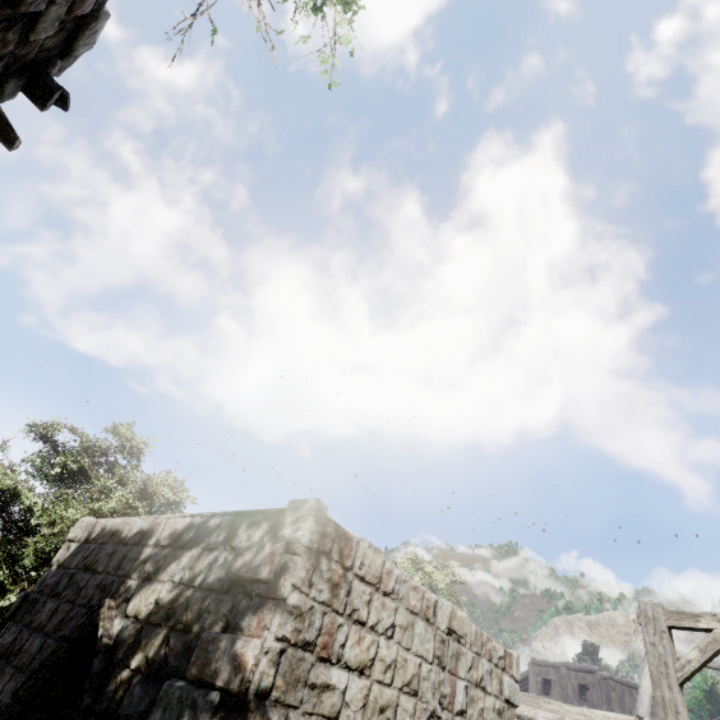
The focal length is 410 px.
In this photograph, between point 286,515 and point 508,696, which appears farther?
point 508,696

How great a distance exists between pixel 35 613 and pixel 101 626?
90.0 inches

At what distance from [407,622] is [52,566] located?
6.14 meters

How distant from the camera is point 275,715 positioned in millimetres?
3398

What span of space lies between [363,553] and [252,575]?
4.26 feet

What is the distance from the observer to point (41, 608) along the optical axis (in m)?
6.29

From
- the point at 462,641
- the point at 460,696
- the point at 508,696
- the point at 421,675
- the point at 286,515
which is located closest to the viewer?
the point at 286,515

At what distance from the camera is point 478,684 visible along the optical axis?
6022 millimetres

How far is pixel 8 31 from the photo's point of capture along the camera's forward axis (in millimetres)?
3999

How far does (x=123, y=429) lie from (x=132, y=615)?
8104mm

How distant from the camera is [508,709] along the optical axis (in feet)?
21.6

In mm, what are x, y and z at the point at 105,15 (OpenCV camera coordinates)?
(-2905, -3939, 4901)

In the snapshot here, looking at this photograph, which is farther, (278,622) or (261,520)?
(261,520)

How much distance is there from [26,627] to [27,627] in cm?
5

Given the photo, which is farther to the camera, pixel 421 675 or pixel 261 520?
pixel 421 675

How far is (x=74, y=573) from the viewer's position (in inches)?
253

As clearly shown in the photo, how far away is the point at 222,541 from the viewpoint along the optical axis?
4805 millimetres

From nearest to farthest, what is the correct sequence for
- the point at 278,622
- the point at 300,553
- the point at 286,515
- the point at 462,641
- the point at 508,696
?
the point at 278,622
the point at 300,553
the point at 286,515
the point at 462,641
the point at 508,696

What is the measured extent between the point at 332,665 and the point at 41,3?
266 inches

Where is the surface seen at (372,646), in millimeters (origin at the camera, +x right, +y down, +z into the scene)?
(146, 3201, 4479)

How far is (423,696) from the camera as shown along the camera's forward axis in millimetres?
4954

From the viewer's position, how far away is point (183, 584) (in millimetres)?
4706

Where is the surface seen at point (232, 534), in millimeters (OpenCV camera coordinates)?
(-1471, 2043, 4790)
